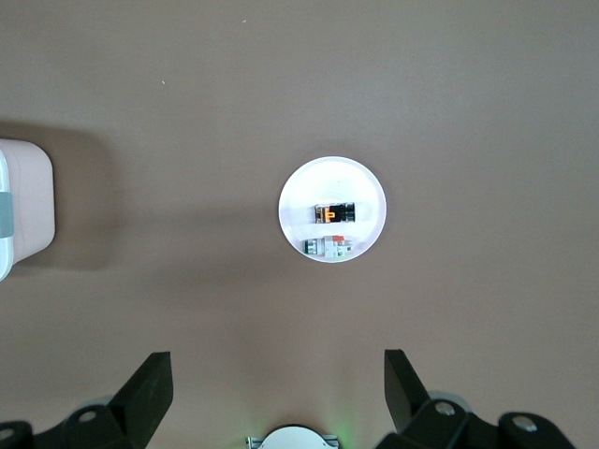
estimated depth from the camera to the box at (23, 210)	22 inches
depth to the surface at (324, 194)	25 inches
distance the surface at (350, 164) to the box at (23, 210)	21 inches
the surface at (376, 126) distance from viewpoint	24 inches
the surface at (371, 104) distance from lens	24 inches
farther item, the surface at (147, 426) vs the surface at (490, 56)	the surface at (490, 56)
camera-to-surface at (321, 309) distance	27 inches
